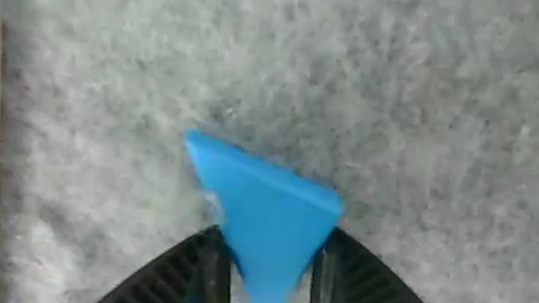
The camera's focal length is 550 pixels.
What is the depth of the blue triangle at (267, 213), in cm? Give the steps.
Actual size ≈ 2.3 cm
Endpoints: (223, 232), (326, 188)
Size in the image = √((326 - 223)² + (232 - 188)²) = 112 px
Distance = focal length · actual size / size in the image = 550 · 2.3 / 112 = 11.3 cm
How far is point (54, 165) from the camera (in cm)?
11.4
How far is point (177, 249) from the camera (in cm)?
11.0
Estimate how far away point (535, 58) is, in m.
0.106
